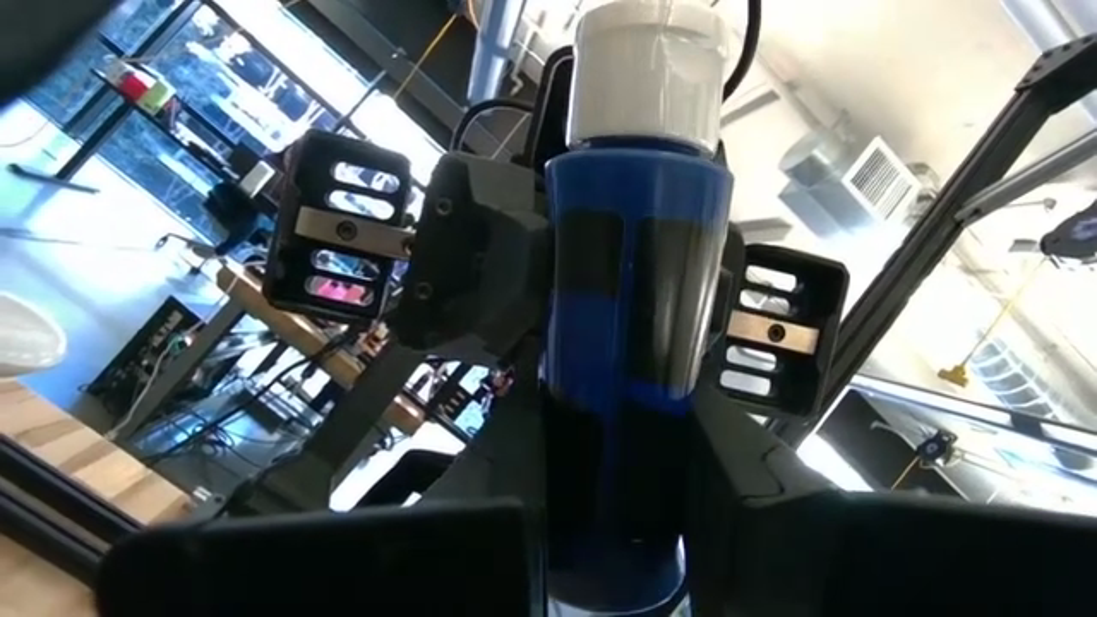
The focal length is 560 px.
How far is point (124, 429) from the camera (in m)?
1.712
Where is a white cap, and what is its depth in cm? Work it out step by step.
Location: (648, 41)
Edge pixels: (574, 69), (723, 77)
Span in pixels = sqrt((723 - 574)^2 + (77 - 69)^2) = 149 px
True span: about 2.4 cm
Depth = focal length * true span / span in pixels = 560 * 2.4 / 149 = 9.0 cm
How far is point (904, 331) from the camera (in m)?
3.346
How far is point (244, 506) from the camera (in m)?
0.488
